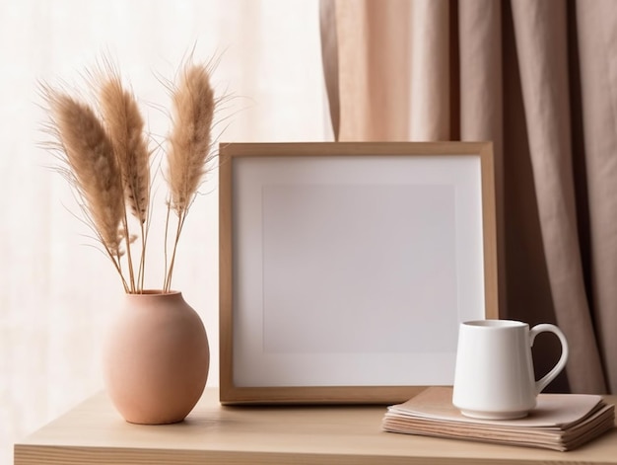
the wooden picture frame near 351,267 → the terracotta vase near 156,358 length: 0.9 ft
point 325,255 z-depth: 4.9 ft
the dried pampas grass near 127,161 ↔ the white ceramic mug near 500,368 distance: 1.5 ft
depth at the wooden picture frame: 4.9 ft
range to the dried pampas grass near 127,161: 4.6 ft
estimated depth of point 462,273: 4.9 ft
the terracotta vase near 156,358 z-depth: 4.5 ft
